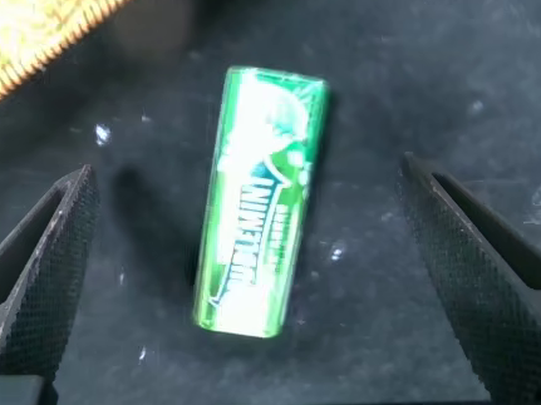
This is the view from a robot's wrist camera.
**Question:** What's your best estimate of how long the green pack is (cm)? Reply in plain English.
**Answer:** Around 8 centimeters, longest side.

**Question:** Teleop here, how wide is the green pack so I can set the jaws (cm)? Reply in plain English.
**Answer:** Probably around 3 centimeters.

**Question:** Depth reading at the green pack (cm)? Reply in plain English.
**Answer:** The depth is 12 centimeters.

